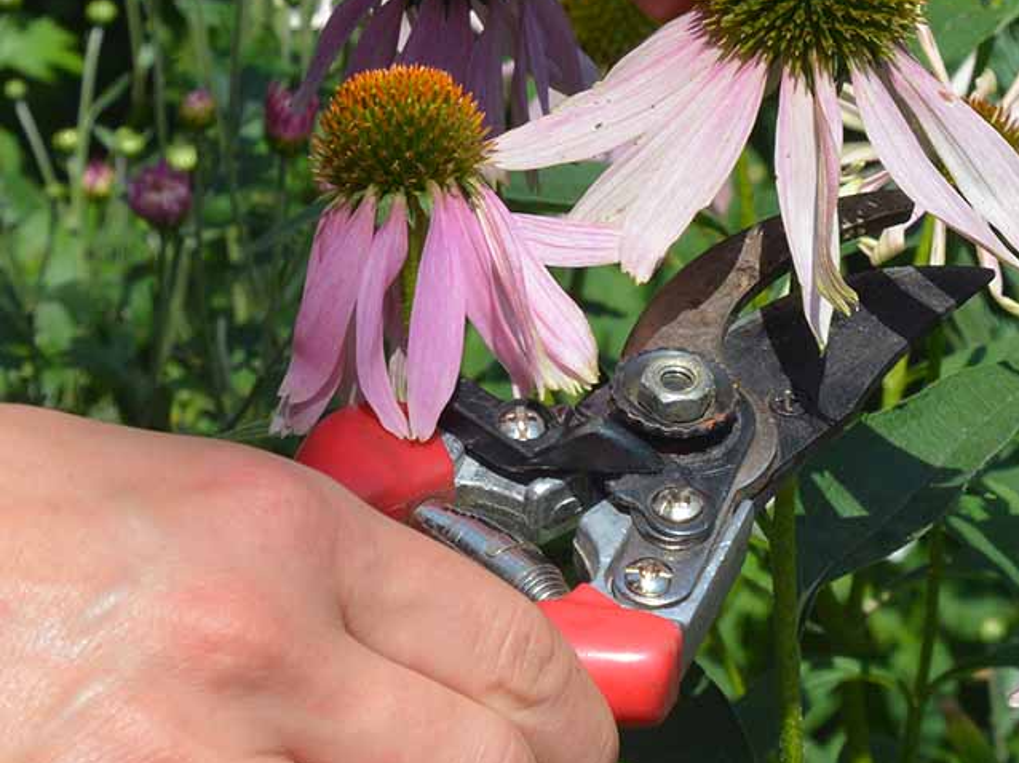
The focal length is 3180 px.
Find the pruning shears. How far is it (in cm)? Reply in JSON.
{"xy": [634, 473], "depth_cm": 53.7}
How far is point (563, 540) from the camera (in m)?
0.55
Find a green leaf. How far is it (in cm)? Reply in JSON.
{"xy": [919, 462], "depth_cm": 57.7}
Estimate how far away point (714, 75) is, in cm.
54.8
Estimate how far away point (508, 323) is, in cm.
54.8
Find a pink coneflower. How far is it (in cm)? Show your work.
Position in the image: (808, 37)
Endpoints: (510, 136), (1016, 152)
Size in pixels = √((1016 - 510)² + (152 - 136)²) = 506 px
True size ≈ 8.6 cm
Depth = focal length · true size / size in pixels = 3180 · 8.6 / 506 = 54.0 cm
